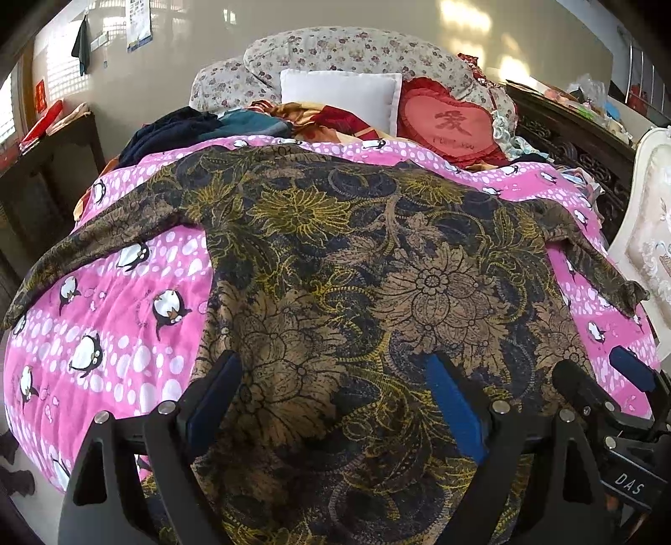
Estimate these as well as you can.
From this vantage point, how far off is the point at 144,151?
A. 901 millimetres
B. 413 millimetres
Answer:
B
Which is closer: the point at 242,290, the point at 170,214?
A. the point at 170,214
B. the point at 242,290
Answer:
B
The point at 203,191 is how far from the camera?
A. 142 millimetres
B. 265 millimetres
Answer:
B
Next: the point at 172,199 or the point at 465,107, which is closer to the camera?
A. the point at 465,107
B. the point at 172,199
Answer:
B
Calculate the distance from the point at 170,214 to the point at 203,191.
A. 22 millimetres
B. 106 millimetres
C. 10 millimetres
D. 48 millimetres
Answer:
D
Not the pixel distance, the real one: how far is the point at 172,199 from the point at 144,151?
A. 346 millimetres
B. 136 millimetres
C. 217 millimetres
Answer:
A
